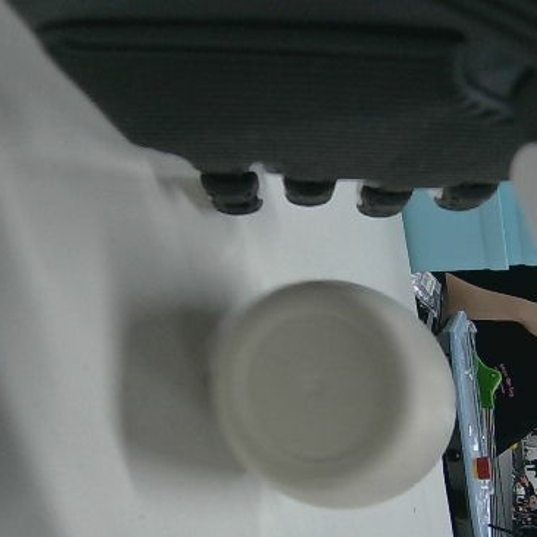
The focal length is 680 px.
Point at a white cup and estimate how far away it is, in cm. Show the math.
Pixel: (332, 382)
Endpoints: (212, 394), (454, 394)
Apparent size = 454 - 212 = 242 px
Actual size ≈ 7.5 cm
Depth = focal length * actual size / apparent size = 680 * 7.5 / 242 = 21.1 cm
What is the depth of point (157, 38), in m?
0.10
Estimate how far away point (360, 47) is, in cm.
9.4
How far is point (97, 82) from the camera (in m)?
0.11
